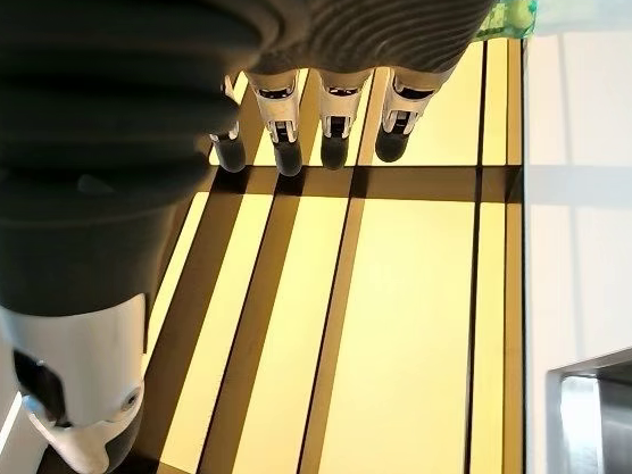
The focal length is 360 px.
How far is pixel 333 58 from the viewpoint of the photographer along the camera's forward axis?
0.300ft

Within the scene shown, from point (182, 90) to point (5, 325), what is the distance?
5.0 cm

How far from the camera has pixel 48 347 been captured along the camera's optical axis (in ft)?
0.188

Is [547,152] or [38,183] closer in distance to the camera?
[38,183]

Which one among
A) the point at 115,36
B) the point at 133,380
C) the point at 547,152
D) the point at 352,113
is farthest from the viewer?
the point at 547,152

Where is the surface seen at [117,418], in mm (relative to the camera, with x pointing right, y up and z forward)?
(-42, -38, 70)

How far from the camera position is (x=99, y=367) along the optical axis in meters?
0.063

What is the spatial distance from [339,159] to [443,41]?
0.336 ft

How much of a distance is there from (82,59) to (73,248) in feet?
0.088

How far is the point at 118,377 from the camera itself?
6.7 cm

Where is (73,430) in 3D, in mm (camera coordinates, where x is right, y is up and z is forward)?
(-48, -38, 65)

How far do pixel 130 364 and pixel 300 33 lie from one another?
0.077 m

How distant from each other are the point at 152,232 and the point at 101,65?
2.6 cm

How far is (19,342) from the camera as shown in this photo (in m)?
0.057

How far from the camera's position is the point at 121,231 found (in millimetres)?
56

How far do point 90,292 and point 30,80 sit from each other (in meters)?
0.032

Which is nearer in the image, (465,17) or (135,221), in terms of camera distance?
(135,221)

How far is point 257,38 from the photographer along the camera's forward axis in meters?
0.063

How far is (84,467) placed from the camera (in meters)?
0.071

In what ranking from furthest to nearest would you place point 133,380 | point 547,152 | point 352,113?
1. point 547,152
2. point 352,113
3. point 133,380

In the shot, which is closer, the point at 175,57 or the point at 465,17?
the point at 175,57

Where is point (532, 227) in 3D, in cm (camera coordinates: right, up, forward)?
(29.8, 1.1, 52.8)

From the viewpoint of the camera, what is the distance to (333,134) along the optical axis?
6.79 inches
